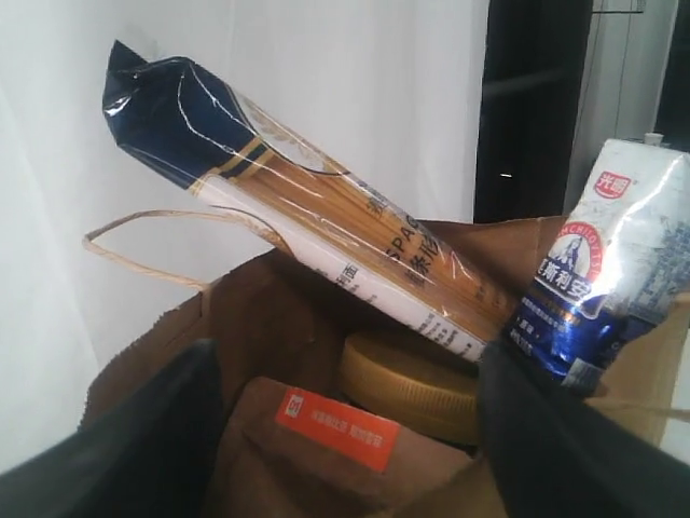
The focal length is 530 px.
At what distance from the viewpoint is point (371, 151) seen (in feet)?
2.035

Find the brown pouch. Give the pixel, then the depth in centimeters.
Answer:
(314, 447), 20.2 centimeters

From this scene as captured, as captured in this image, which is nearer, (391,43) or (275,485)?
(275,485)

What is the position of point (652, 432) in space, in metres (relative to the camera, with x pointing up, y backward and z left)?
(-0.051, -0.138, -0.080)

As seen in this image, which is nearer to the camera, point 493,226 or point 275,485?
point 275,485

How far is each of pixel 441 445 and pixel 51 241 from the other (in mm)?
376

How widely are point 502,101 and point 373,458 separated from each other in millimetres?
1918

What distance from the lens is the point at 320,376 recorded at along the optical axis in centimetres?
26.6

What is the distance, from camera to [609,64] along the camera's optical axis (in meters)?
2.058

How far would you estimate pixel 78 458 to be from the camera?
72 mm

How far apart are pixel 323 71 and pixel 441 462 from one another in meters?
0.446

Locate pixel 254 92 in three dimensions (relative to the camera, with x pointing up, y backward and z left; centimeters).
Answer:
(13.2, -49.2, 8.3)

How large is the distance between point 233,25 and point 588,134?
1.961 meters

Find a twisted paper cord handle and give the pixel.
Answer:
(152,268)

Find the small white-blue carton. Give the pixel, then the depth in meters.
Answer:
(609, 271), 0.204 meters

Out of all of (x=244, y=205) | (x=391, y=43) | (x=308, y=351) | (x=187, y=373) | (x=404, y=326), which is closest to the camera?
(x=187, y=373)

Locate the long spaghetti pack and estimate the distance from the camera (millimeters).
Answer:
(325, 231), 217 millimeters

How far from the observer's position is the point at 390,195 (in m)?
0.661

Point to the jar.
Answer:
(415,382)

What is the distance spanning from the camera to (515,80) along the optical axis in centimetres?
188.5

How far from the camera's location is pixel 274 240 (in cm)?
21.0

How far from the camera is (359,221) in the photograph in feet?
0.763
